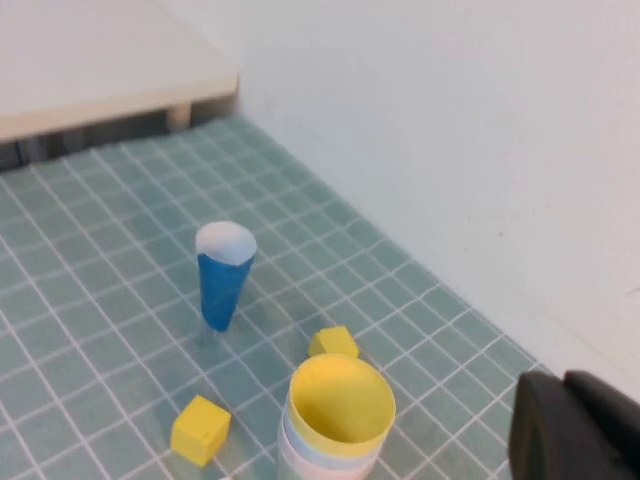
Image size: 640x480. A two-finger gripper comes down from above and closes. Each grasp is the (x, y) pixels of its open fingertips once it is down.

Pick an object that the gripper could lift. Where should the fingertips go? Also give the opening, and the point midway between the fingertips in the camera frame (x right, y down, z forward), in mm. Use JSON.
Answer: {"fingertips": [[182, 259], [263, 270]], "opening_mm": 75, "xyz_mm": [-83, 16, 563]}

